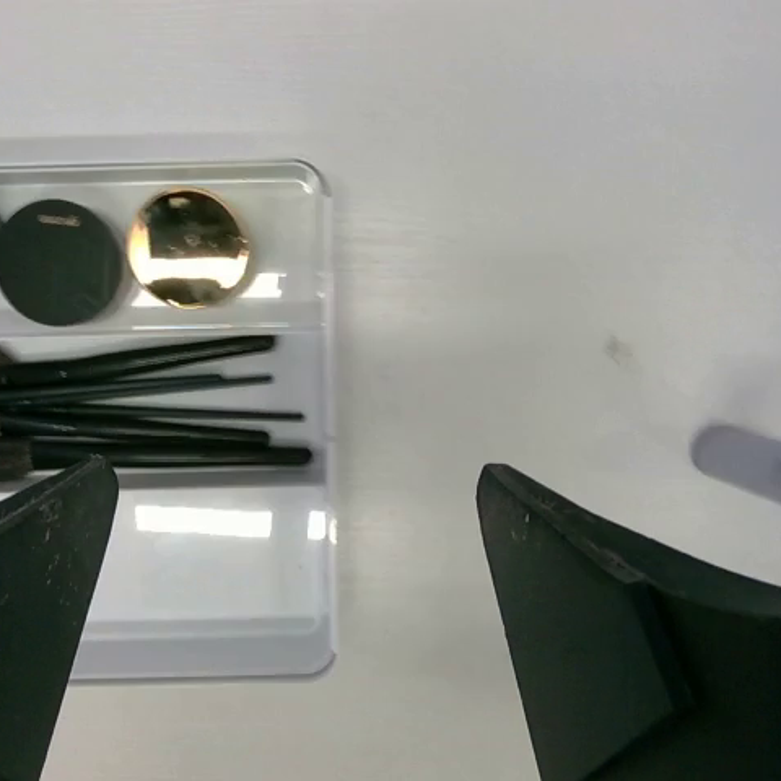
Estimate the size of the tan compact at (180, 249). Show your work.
True span ≈ 5.8 cm
Edge pixels: (127, 249), (249, 249)
Span in the image = 249 - 127 = 122 px
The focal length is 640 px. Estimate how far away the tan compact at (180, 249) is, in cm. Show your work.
Distance from the camera = focal length × true span / span in the image = 640 × 5.8 / 122 = 30.4 cm
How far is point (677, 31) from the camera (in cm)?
32.3
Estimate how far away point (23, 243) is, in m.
0.304
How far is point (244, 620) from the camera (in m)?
0.371
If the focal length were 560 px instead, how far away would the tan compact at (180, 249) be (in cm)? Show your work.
Distance from the camera = focal length × true span / span in the image = 560 × 5.8 / 122 = 26.6 cm
